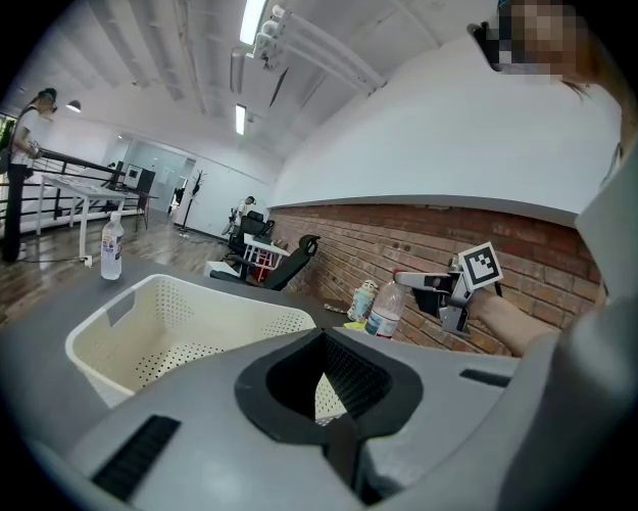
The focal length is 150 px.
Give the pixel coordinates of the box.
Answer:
[105,345]

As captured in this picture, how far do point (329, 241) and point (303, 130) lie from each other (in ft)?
9.541

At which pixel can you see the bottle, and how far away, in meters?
[385,309], 0.290 meters

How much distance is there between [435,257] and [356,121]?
1535 millimetres

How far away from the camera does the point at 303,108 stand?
2104 millimetres

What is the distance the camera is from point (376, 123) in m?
0.978

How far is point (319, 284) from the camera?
1298 mm

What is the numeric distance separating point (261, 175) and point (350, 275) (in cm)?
455.9

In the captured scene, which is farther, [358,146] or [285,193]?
[285,193]

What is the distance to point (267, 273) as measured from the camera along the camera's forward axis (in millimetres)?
2656

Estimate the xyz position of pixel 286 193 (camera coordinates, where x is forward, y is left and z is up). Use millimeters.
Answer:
(2718, 607, 1148)

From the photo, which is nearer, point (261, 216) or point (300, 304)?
point (300, 304)

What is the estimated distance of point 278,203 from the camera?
304.1 cm

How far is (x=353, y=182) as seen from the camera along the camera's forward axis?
3.385 feet

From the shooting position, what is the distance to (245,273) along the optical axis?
143.7cm

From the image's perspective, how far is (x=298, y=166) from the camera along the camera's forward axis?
2592 mm

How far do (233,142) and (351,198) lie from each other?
476.8 centimetres

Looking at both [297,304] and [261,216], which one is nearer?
[297,304]

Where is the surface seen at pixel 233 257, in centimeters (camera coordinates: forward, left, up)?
(137.4, 82.2, -1.7)
